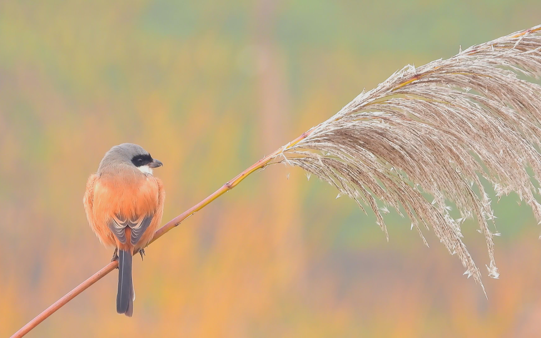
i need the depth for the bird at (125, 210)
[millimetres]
roughly 758 millimetres
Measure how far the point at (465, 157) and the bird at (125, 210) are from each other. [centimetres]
roughly 38.0 centimetres
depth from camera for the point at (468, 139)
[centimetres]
roughly 62.2 centimetres
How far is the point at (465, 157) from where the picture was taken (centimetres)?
roughly 62.9 centimetres
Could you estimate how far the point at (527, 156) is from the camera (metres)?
roughly 0.623 metres
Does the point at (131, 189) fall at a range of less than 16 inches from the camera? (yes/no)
no
